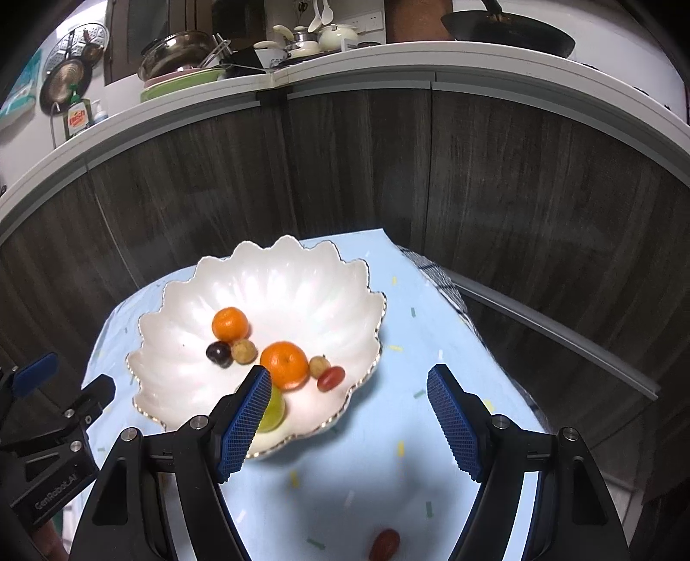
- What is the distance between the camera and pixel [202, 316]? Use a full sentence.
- Along the camera's viewing axis, pixel [202, 316] is 31.3 centimetres out.
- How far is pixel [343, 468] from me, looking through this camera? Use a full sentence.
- In this image, the depth of pixel [343, 468] is roughly 19.3 centimetres.
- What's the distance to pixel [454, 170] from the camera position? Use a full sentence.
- From where the picture was taken, pixel [454, 170] is about 34.2 centimetres away.
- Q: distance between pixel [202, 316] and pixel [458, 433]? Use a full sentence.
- The distance separating pixel [202, 316] and pixel [458, 433] is roughly 33.2 centimetres.
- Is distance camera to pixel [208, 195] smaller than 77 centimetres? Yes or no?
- yes
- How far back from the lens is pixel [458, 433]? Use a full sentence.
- Pixel [458, 433] is at a depth of 7.7 centimetres.
